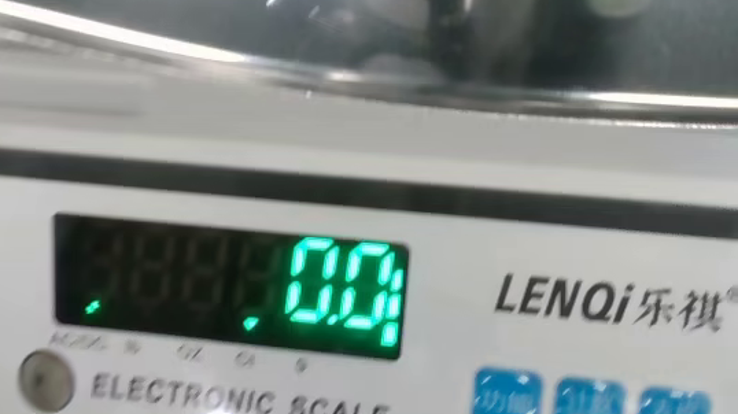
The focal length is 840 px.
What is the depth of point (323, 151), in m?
0.169
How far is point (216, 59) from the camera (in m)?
0.171
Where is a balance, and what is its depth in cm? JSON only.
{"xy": [291, 200], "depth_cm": 17.2}
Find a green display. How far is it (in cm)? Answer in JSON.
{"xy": [321, 294], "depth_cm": 17.5}
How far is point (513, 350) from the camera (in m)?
0.171
